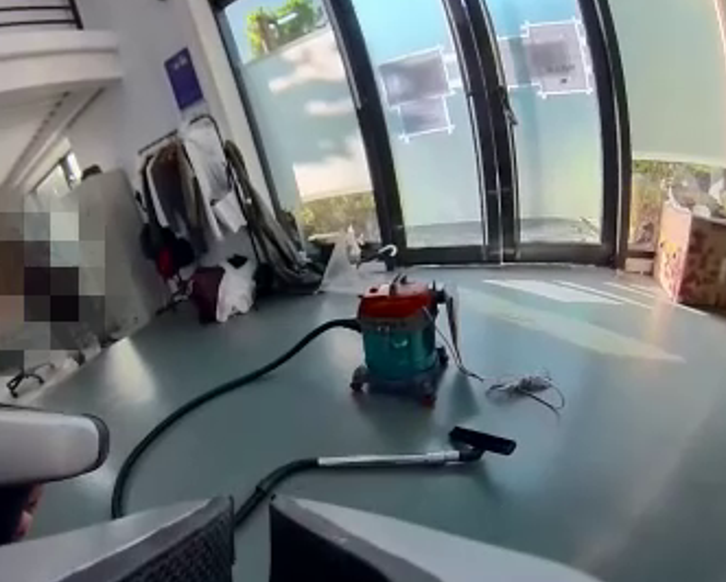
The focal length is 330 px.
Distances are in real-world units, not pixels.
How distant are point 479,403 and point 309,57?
245.0 centimetres

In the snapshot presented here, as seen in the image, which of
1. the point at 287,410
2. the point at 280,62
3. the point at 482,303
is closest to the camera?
the point at 287,410

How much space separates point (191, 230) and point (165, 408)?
150.6 centimetres

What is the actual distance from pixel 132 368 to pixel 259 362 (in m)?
1.006

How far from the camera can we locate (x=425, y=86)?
212.3cm

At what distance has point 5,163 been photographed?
2.592 metres

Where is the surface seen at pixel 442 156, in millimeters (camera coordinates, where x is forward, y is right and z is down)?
(2294, 567, -909)

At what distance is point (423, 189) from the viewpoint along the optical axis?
7.972 ft

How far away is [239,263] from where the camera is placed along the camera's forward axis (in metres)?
2.540

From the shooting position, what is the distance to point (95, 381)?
67.91 inches

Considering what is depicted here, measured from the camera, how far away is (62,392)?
64.00 inches

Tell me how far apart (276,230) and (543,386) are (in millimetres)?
1856

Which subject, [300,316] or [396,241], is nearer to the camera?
[300,316]

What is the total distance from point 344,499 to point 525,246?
2.114 meters

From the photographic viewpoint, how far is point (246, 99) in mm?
2414

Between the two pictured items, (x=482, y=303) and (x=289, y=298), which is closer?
(x=482, y=303)

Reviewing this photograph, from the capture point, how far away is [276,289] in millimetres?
2532

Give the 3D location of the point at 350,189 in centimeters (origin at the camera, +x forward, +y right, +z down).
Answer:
(258.2, -7.2, -78.7)

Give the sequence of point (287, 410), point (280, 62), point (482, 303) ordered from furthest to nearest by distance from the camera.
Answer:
point (280, 62) → point (482, 303) → point (287, 410)

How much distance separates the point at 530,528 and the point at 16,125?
5026 mm

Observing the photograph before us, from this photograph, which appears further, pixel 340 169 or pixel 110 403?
pixel 340 169

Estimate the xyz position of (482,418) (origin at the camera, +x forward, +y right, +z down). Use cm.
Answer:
(118.3, 45.2, 44.8)

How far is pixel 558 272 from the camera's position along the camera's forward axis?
7.382 ft
